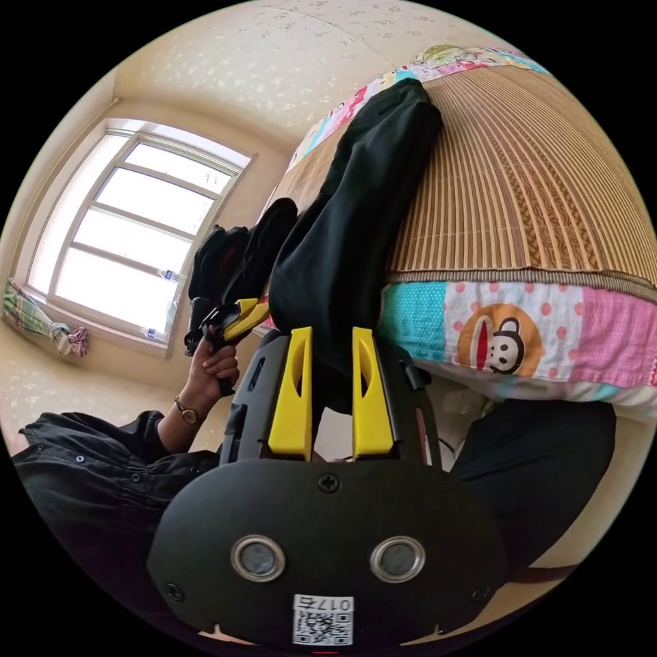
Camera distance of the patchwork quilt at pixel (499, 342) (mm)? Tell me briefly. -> About 103 millimetres from the camera.
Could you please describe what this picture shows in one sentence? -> A fisheye view of a bedroom shows a black gripper with yellow fingers holding dark fabric beside a bed, while a person wearing black holds another yellow-tipped gripper near a bright window.
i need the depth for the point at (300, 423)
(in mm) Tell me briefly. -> Roughly 67 millimetres from the viewpoint.
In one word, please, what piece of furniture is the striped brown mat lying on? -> Bed
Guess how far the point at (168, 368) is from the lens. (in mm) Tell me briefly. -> 1102 millimetres.
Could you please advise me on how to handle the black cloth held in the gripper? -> Keep a gentle but firm grip on the cloth and move it slowly so that it doesn't snag or slip.
